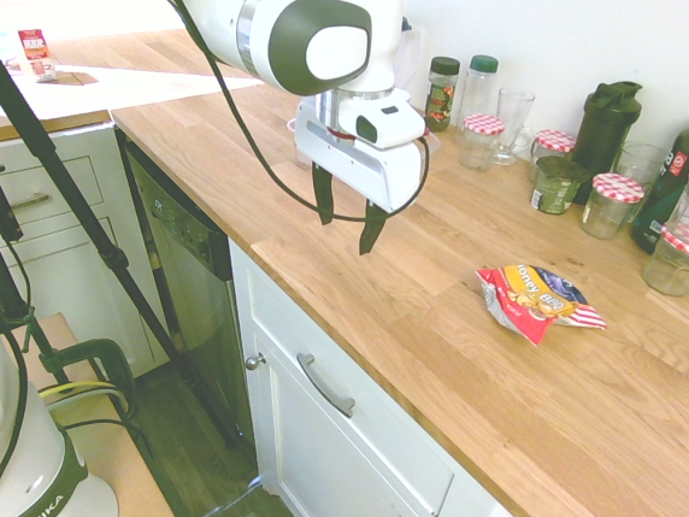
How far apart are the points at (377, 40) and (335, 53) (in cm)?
7.0
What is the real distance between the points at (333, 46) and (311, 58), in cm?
2.4
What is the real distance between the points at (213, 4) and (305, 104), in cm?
17.2
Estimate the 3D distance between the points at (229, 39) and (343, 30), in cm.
10.8
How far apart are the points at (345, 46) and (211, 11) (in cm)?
13.0
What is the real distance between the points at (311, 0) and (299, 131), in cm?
24.0
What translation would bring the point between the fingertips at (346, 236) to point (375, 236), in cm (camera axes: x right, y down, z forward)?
4.1, 0.1, -4.4
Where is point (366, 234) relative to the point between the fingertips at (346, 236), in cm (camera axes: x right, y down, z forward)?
3.1, -0.2, -5.7
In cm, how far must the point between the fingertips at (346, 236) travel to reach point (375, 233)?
6.5
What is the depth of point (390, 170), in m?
0.50
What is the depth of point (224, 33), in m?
0.43
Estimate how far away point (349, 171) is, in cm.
56.4
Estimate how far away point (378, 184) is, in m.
0.53
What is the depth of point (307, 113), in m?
0.59
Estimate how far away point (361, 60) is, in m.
0.44
